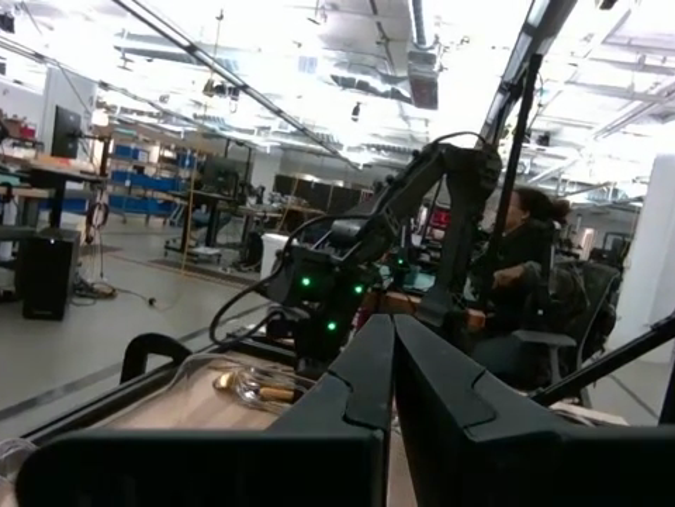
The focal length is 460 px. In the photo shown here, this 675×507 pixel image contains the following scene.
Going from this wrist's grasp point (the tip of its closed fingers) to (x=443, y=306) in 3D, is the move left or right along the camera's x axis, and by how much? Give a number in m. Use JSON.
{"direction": "right", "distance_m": 0.155}

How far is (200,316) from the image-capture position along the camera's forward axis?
385.5 cm

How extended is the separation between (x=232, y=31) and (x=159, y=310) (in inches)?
122.67

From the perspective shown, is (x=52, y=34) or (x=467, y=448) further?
(x=52, y=34)

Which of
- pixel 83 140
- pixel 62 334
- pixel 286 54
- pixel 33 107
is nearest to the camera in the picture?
pixel 62 334

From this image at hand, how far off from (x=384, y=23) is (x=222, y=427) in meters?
4.48

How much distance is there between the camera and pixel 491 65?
4.41m

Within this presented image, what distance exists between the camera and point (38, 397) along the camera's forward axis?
2176 mm

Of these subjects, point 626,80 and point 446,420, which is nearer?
point 446,420

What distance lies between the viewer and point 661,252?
441.7 cm

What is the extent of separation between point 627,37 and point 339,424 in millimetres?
4707

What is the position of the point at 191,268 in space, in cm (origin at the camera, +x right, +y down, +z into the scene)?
(-172.6, 17.8, 547.1)

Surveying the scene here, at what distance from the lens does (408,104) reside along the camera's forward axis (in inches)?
217.29

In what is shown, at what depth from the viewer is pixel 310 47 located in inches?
199.90

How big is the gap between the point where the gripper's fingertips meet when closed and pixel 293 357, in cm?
71.6

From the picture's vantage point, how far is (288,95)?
566.9 centimetres

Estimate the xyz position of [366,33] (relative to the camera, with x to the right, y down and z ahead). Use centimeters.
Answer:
(28.8, -218.3, 451.3)

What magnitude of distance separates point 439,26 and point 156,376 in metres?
4.19

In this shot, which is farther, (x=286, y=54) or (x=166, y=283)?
(x=286, y=54)

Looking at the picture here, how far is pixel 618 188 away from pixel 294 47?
3.99 metres

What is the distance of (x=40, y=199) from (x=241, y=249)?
2423mm

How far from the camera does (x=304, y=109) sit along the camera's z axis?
5.76 m

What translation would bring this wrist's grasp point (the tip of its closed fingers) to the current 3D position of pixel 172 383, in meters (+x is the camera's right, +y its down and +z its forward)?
(-0.244, 0.162, 0.531)

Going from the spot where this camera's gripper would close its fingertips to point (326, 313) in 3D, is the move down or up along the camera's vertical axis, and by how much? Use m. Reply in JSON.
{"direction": "down", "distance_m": 0.058}

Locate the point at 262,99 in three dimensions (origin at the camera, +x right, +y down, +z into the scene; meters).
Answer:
(-0.912, -1.871, 5.581)

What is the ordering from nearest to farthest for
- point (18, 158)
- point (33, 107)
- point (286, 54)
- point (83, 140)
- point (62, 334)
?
1. point (62, 334)
2. point (18, 158)
3. point (83, 140)
4. point (33, 107)
5. point (286, 54)

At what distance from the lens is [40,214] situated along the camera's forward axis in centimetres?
389.0
